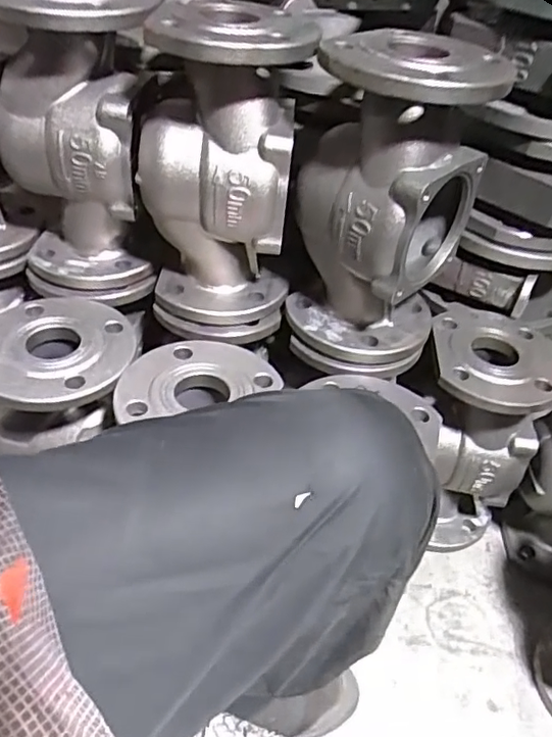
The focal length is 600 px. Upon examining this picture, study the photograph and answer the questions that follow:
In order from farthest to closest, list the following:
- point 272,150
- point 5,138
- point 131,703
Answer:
point 5,138
point 272,150
point 131,703

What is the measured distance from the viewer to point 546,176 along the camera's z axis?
22.73 inches

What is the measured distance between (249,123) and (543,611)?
63.0 centimetres

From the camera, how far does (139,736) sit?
26.4 cm

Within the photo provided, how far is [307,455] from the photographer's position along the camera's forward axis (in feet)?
0.921

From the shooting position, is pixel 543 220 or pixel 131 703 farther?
pixel 543 220

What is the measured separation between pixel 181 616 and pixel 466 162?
0.432 metres

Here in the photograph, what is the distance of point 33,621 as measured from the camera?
240 mm

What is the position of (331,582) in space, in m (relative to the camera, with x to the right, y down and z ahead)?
(0.025, 0.098, 0.274)

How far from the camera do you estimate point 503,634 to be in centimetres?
69.2

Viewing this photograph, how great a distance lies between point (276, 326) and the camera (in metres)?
0.664

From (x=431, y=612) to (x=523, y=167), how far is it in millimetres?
504

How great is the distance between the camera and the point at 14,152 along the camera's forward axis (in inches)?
23.09

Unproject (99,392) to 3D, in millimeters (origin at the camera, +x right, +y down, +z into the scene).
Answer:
(-165, 23, 562)

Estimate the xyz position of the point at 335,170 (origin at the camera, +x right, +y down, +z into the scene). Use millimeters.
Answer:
(52, -175, 531)

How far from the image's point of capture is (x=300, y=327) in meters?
0.629

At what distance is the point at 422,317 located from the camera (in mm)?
662

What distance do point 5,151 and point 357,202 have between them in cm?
35.3

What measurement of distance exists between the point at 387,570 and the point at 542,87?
487 millimetres

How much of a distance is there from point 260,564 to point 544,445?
0.516m

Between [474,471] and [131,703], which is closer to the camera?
[131,703]

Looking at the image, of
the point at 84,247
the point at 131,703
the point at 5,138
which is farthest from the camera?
the point at 84,247
